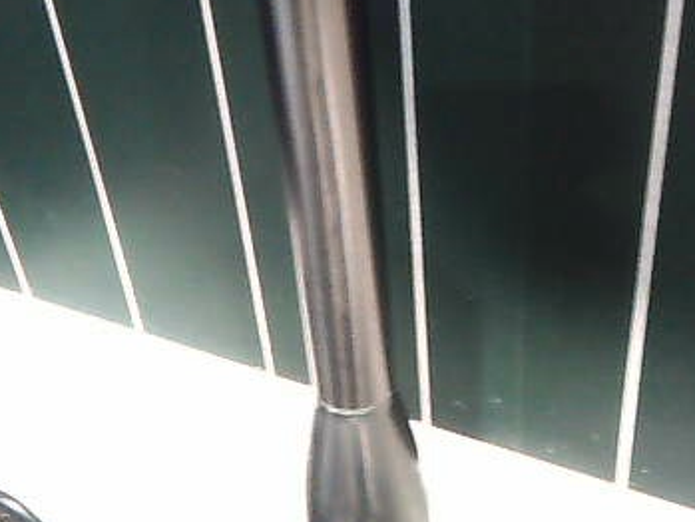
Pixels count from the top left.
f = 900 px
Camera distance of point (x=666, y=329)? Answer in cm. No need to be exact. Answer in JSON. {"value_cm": 29}
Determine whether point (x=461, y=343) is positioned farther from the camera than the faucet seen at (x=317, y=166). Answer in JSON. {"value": true}
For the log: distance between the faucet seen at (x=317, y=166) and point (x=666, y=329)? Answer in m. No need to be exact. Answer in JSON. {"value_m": 0.14}
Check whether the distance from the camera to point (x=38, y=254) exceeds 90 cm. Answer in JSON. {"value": false}
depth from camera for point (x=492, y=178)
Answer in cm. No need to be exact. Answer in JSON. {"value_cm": 30}
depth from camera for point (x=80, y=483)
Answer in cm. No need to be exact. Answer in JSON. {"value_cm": 44}
